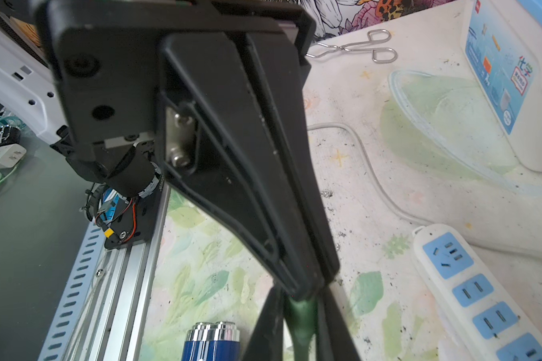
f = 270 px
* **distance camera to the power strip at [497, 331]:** 8.8 inches.
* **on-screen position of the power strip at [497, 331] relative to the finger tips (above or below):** Below.
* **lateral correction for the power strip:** Right.
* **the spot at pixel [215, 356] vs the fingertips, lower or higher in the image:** Lower.
